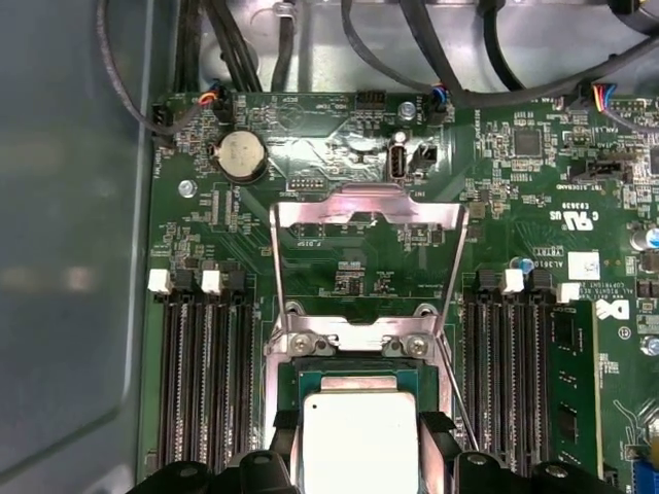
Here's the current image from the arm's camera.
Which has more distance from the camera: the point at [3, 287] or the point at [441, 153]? The point at [441, 153] is the farther one.
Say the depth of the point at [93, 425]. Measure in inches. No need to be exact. The depth is 6 inches.
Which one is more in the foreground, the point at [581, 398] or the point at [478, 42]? The point at [581, 398], I think.
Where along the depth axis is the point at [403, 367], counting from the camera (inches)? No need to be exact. Maybe 6 inches.
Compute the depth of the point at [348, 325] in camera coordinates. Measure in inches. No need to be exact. Close to 6 inches.
